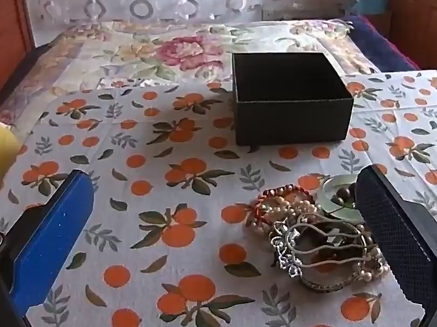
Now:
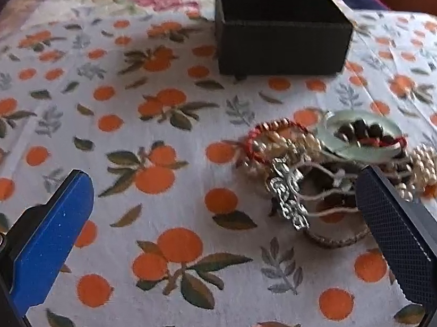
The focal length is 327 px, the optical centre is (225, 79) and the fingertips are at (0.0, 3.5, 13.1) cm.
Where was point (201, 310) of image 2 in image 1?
out of view
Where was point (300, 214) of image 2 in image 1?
[295, 266]
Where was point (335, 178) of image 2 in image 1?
[329, 236]
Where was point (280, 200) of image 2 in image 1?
[279, 254]
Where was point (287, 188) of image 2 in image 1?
[285, 244]
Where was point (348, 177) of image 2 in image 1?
[340, 234]
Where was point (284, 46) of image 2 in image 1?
[291, 120]
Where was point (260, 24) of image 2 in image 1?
[269, 102]
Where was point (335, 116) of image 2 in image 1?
[334, 181]
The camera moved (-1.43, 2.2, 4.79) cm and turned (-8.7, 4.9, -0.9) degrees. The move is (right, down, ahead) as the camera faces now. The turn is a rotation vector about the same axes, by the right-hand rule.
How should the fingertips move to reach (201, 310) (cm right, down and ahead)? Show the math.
In image 1: out of view, so can't triangulate
Depth by eye ≈ 14.3 cm
Right of the camera ≈ -1.3 cm
Down from the camera ≈ 12.4 cm
From the fingertips = (right, down, depth) - fingertips = (-1.3, 12.4, 14.3) - (0.0, 3.5, 13.1) = (-1.3, 8.9, 1.2) cm
Would the fingertips close on that exact spot? no
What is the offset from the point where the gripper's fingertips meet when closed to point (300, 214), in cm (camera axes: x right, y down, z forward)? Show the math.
In image 1: (295, 266)
Lens distortion: too large to triangulate
Depth by eye ≈ 18.3 cm
Right of the camera ≈ 4.6 cm
Down from the camera ≈ 8.3 cm
From the fingertips = (right, down, depth) - fingertips = (4.6, 8.3, 18.3) - (0.0, 3.5, 13.1) = (4.6, 4.8, 5.2) cm
Would the fingertips close on that exact spot? no
